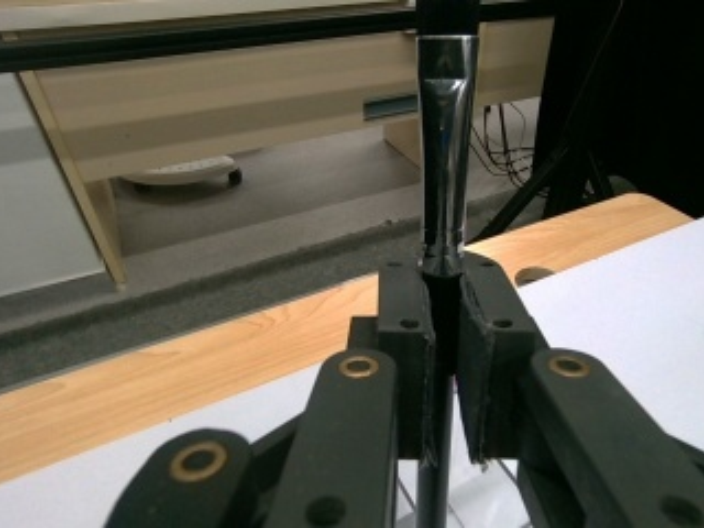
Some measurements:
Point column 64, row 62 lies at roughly 78 cm from the camera.
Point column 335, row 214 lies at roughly 169 cm from the camera.
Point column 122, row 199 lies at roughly 182 cm from the camera.
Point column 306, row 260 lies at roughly 149 cm from the camera.
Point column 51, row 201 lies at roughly 120 cm from the camera.
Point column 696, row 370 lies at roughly 34 cm from the camera.
